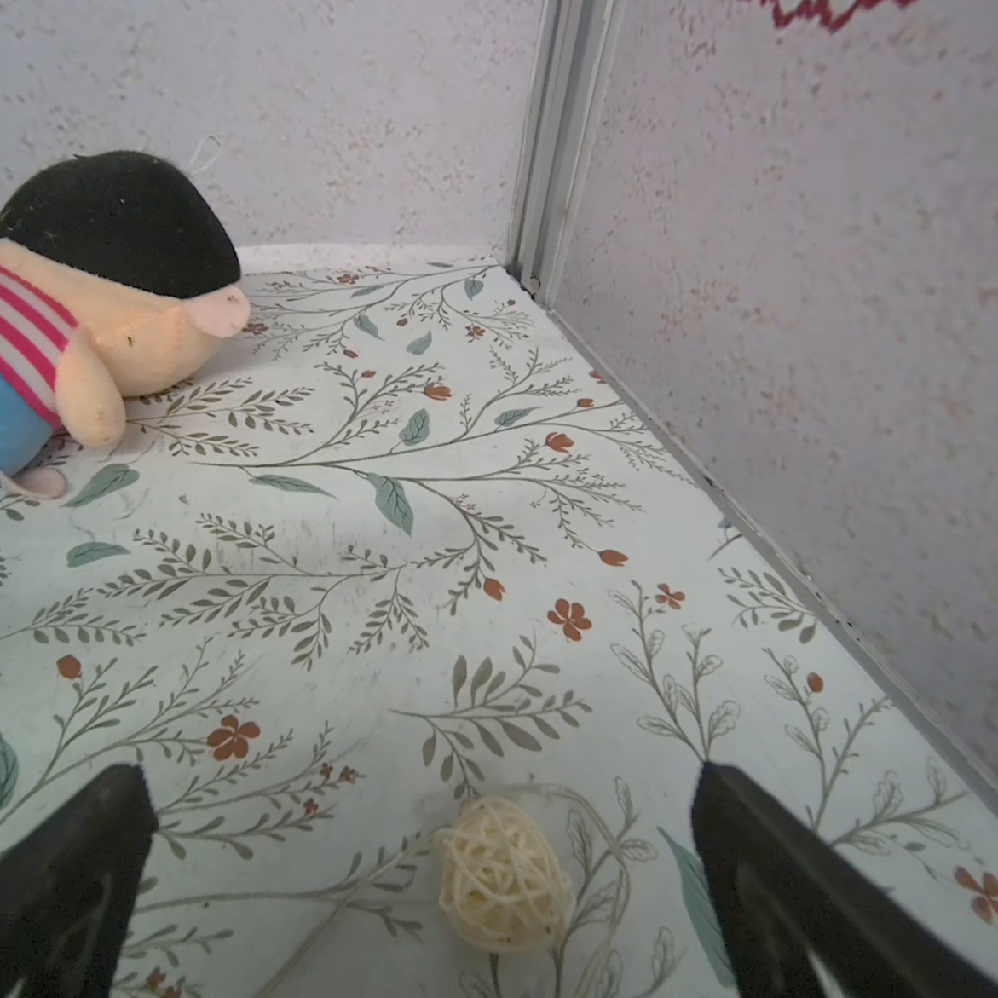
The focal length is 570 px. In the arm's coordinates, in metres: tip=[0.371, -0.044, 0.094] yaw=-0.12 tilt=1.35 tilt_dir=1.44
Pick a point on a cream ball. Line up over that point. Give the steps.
Cream ball: pixel (503, 873)
Spot straight below the gripper: (412, 951)
Gap right in the picture ≈ 0.021 m
Gap up in the picture ≈ 0.009 m
Picture right, in the arm's axes = (cos(yaw), sin(yaw)) = (cos(-0.12), sin(-0.12)) = (0.993, -0.120)
Picture up, in the arm's axes = (-sin(yaw), cos(yaw)) = (0.120, 0.993)
Move = gap right × picture right + gap up × picture up = 0.021 × (0.993, -0.120) + 0.009 × (0.120, 0.993) = (0.022, 0.006) m
Goal = tip + move = (0.371, -0.044) + (0.022, 0.006) = (0.393, -0.038) m
Length of the move = √(0.022² + 0.006²) = 0.023 m
Lined up before moving (within 0.02 m)? 0.023 ≥ 0.02, so no
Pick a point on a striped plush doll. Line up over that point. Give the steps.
Striped plush doll: pixel (28, 328)
Spot straight below the gripper: (412, 951)
Gap right in the picture ≈ -0.160 m
Gap up in the picture ≈ 0.169 m
Picture right, in the arm's axes = (cos(yaw), sin(yaw)) = (cos(-0.12), sin(-0.12)) = (0.993, -0.120)
Picture up, in the arm's axes = (-sin(yaw), cos(yaw)) = (0.120, 0.993)
Move = gap right × picture right + gap up × picture up = -0.160 × (0.993, -0.120) + 0.169 × (0.120, 0.993) = (-0.139, 0.187) m
Goal = tip + move = (0.371, -0.044) + (-0.139, 0.187) = (0.232, 0.143) m
Length of the move = √((-0.139)² + 0.187²) = 0.233 m
Lined up before moving (within 0.02 m)? 0.233 ≥ 0.02, so no
